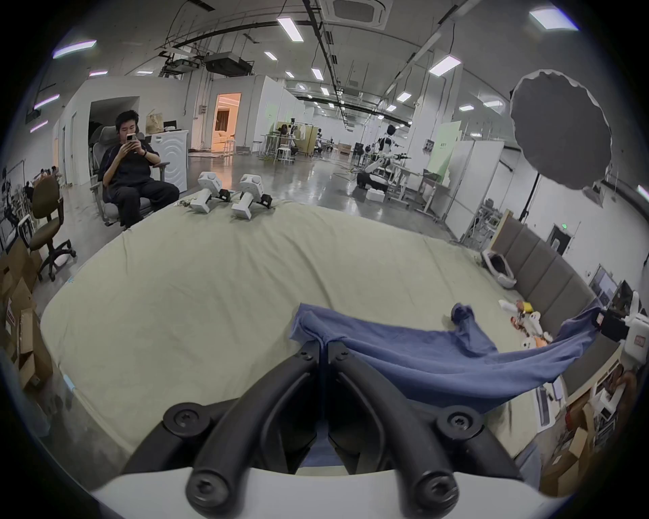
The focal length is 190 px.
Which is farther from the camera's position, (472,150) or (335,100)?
(335,100)

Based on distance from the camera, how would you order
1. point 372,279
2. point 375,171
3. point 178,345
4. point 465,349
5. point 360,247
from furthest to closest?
point 375,171 > point 360,247 > point 372,279 > point 465,349 > point 178,345

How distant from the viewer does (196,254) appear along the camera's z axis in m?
0.509

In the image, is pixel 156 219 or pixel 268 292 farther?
pixel 156 219

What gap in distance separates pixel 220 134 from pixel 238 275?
7601 mm

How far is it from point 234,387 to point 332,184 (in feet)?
13.219

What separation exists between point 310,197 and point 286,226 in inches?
91.46

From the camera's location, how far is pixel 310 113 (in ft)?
18.910

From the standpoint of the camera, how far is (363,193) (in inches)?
146.01

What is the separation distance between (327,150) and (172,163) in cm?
563.0

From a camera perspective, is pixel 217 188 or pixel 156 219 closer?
pixel 156 219

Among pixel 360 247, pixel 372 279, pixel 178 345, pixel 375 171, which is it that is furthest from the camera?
pixel 375 171

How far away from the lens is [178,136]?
1.524 metres

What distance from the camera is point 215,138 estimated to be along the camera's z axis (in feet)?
17.499

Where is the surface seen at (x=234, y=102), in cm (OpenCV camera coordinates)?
(-317.3, -561.8, 480.0)

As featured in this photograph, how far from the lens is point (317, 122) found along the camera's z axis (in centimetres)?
591.0

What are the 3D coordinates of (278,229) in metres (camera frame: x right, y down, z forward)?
(-0.179, -0.123, 0.735)

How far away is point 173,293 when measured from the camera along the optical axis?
1.225ft

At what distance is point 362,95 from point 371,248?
7.683 metres

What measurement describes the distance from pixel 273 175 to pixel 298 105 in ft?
14.510

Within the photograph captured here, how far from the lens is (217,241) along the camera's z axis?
589 millimetres

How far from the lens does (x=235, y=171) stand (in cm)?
366.5

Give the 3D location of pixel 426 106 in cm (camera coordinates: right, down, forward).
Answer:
(304.6, -457.0, 395.1)
